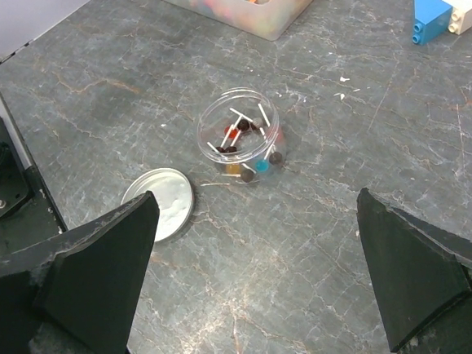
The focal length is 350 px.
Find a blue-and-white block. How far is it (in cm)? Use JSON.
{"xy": [430, 7], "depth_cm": 38.7}
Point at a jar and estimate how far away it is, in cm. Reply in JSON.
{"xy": [236, 153], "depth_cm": 35.3}
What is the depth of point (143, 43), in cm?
53.9
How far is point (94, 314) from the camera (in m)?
0.093
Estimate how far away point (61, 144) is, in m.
0.473
